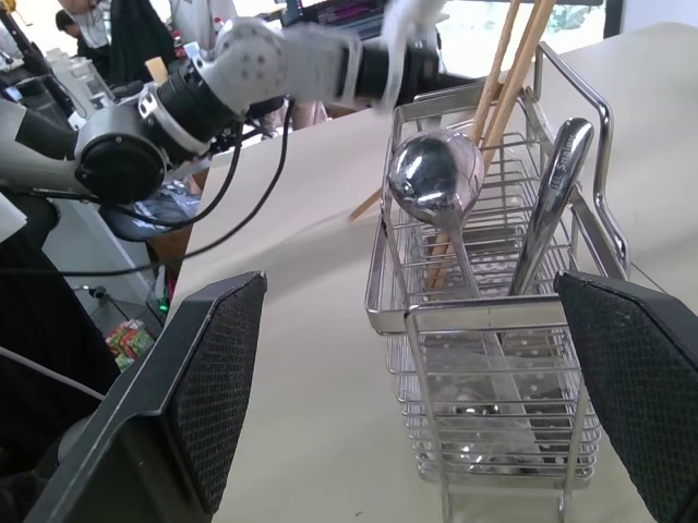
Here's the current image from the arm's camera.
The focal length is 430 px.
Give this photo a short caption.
Utensils in a wire rack
How do the surface at (x=658, y=428) and the metal spoon near (x=438, y=184) compare, which is closer to the camera?
surface at (x=658, y=428)
Find the real distance, not the image one, between the metal spoon near (x=438, y=184) and the surface at (x=20, y=184). Answer in metres. Round it. Leave out the unit.
0.35
How far does the camera sit from the surface at (x=622, y=240)? Answer in metres. Round it. Leave out the unit.
0.13
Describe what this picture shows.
Two black gripper fingers are in front of a metal wire rack holding a spoon and other utensils on a pale table, with a white and black robot arm and a cluttered room behind.
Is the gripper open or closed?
The gripper is open, with its two black fingers spread apart.
Please compute the straight-line distance between the surface at (x=658, y=428) and the surface at (x=344, y=269). Answer in metres. Round it. Leave out the unit.
0.33
